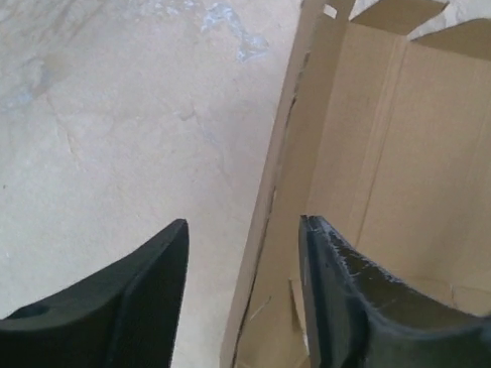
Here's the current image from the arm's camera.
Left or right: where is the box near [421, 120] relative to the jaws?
Right
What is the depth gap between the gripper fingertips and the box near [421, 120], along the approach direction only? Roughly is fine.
0.13 metres
